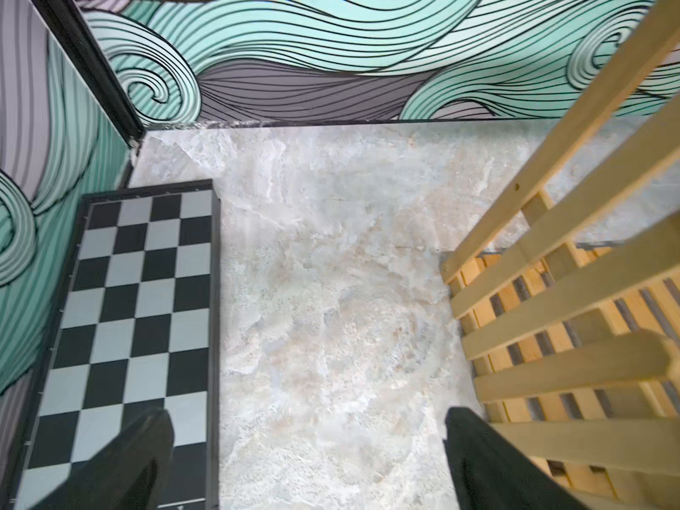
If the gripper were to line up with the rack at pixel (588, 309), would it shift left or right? Right
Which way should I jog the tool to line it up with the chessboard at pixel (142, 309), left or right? Left
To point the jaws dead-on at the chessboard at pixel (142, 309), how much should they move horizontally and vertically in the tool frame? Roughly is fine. 160 millimeters left / 79 millimeters down
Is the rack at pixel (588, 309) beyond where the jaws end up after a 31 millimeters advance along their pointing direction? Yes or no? Yes
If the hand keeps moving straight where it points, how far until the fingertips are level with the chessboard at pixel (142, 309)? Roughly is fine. 167 millimeters
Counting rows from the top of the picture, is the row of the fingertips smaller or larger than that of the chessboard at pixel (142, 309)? Larger
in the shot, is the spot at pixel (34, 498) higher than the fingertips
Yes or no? No
